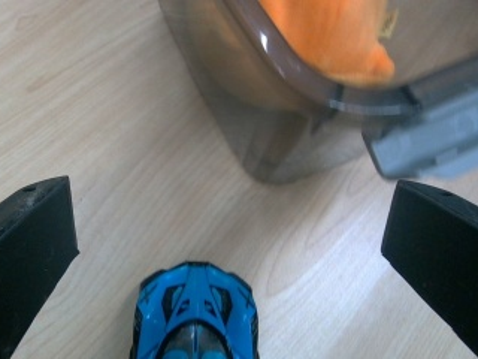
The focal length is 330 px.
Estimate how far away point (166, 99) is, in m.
0.25
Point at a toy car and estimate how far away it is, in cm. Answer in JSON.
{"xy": [194, 310], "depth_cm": 17.4}
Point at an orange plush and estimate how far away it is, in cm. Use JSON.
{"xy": [329, 27], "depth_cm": 16.1}
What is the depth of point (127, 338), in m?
0.19
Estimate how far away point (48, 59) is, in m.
0.26
